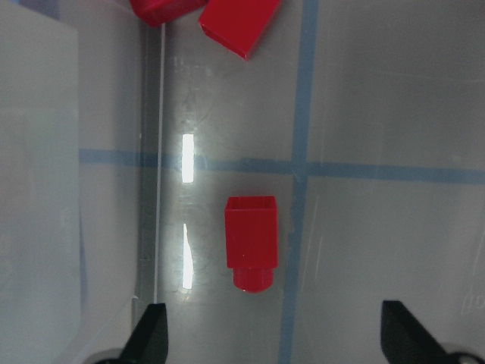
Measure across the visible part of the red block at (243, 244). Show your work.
True span: about 3.0 cm
Edges: (226, 245), (277, 244)
Span in pixels = sqrt((277 - 226)^2 + (245 - 244)^2) = 51 px
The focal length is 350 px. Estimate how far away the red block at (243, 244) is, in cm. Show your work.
Depth = focal length * true span / span in pixels = 350 * 3.0 / 51 = 20.6 cm
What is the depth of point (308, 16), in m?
0.21
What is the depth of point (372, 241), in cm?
24.3
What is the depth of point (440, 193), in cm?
23.5
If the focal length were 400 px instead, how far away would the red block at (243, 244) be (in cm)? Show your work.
Depth = focal length * true span / span in pixels = 400 * 3.0 / 51 = 23.5 cm
